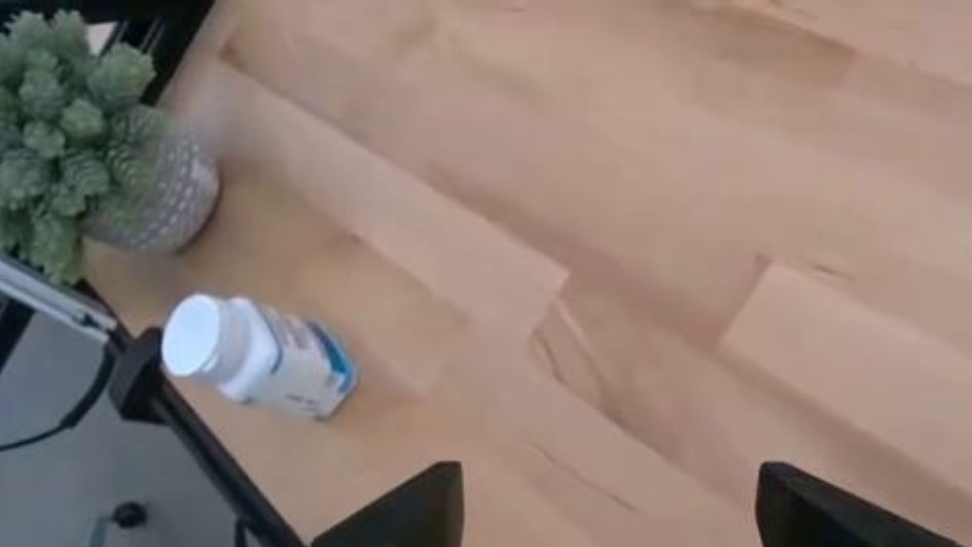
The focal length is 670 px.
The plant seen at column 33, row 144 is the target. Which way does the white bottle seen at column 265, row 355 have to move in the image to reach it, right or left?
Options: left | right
left
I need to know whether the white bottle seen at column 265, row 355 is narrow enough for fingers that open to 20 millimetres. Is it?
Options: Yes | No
No
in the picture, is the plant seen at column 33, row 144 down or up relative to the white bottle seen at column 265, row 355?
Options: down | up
up
